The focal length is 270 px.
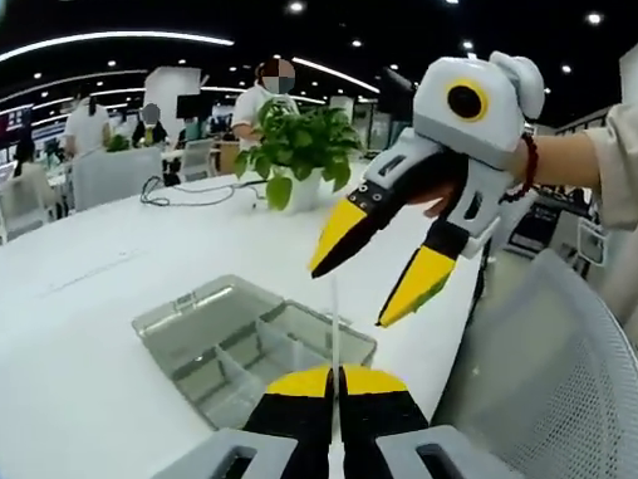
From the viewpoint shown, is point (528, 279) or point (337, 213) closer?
point (337, 213)

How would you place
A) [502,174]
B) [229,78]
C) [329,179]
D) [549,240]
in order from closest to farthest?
1. [502,174]
2. [329,179]
3. [549,240]
4. [229,78]

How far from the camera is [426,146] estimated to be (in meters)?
0.169

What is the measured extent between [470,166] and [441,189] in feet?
0.125

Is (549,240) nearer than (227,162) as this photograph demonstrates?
Yes

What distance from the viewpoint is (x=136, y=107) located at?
14.218 feet

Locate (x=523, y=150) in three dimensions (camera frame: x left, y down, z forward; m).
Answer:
(-0.172, -0.079, 0.167)

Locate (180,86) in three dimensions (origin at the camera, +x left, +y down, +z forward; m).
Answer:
(2.922, -3.192, 4.286)

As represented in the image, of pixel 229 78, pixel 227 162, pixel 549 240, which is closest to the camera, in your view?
pixel 549 240

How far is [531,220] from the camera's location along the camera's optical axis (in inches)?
79.81

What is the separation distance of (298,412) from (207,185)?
3.682 feet

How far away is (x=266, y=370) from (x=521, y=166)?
12.24 inches

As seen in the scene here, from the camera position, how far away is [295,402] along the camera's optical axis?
74mm

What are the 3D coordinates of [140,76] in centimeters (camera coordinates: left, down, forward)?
(386.6, -349.9, 386.8)

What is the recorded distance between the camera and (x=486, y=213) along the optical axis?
0.134 m

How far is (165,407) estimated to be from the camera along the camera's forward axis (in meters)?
0.183

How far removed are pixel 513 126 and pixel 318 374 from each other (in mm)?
172

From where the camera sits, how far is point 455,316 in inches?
13.35

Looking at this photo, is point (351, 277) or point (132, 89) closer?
point (351, 277)

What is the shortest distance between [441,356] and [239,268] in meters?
0.343

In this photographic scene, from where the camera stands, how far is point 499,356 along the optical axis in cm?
21.3

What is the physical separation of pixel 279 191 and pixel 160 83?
5.515 metres

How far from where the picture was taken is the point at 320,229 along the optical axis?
2.069 feet
